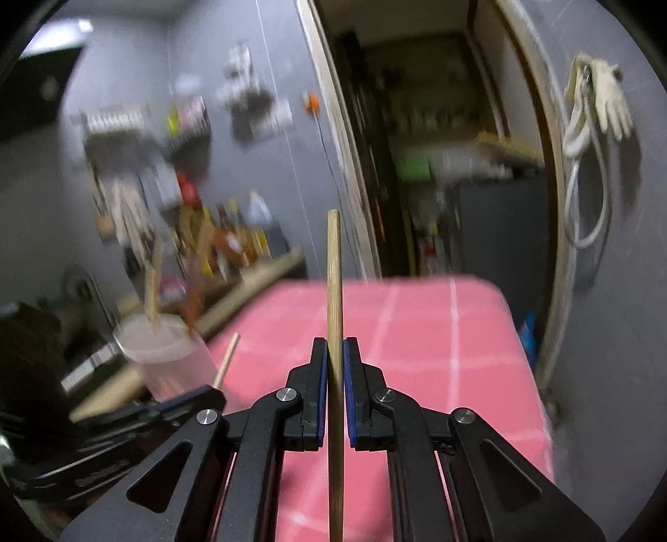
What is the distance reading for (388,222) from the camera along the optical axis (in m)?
1.477

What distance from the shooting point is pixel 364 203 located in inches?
31.85

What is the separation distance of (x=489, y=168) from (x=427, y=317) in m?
1.003

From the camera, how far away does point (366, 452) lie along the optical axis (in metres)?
0.196

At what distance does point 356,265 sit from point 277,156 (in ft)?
1.558

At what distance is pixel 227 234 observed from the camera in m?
0.898

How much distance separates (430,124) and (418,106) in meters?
0.175

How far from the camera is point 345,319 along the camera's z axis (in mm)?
410

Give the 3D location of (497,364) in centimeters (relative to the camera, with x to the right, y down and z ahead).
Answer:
(19.3, 10.0, 24.0)

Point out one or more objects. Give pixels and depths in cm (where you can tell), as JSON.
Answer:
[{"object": "darker wooden chopstick", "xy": [333, 267], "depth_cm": 14.2}, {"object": "open doorway", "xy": [437, 166]}, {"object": "cable", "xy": [603, 182]}, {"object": "basket", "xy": [166, 355], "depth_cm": 20.0}]

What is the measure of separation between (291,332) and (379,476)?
0.897 ft

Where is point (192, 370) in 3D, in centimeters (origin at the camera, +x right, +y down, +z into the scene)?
(-13.5, 8.9, 21.2)

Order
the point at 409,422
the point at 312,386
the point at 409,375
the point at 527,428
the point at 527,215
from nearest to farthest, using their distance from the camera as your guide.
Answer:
the point at 409,422 < the point at 312,386 < the point at 527,428 < the point at 409,375 < the point at 527,215

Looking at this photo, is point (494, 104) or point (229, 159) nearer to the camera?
point (229, 159)

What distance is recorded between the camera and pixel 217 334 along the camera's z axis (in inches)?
21.65

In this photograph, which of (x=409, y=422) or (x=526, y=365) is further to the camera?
(x=526, y=365)

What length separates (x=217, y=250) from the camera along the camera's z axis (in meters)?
0.886

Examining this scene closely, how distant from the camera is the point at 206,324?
0.539m
